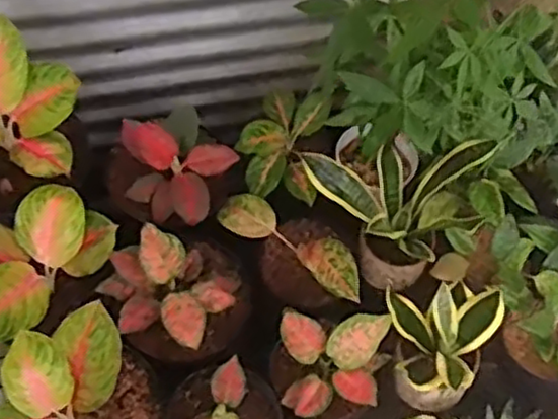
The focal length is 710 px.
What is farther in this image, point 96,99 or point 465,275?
point 96,99

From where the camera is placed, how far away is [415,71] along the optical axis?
3.316ft

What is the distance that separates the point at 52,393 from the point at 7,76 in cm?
55.2

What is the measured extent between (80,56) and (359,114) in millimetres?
604

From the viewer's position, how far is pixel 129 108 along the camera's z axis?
1549 mm

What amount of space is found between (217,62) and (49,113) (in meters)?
0.413

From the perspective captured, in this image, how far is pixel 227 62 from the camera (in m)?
1.534

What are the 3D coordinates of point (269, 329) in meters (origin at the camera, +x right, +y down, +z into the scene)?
(-0.015, 0.199, 1.195)

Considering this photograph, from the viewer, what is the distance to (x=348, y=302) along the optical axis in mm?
1209

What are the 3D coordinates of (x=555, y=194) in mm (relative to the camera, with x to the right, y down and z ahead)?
(557, -31, 1441)

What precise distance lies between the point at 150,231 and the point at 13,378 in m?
0.285

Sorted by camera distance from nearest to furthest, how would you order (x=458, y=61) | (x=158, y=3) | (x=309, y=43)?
(x=458, y=61) → (x=158, y=3) → (x=309, y=43)

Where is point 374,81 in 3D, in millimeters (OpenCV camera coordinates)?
(150, -201, 1117)

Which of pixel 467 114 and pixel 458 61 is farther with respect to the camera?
pixel 467 114

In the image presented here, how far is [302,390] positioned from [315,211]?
361mm

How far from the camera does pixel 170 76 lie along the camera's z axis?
151.1 cm

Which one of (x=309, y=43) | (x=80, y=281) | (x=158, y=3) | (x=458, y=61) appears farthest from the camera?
(x=309, y=43)

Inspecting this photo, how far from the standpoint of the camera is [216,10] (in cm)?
142.4

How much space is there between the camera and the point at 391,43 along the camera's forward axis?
1071 millimetres

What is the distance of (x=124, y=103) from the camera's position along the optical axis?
1.533m

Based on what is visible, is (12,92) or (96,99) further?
(96,99)

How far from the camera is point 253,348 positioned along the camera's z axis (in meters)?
1.183

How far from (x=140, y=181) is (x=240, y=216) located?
0.196 metres
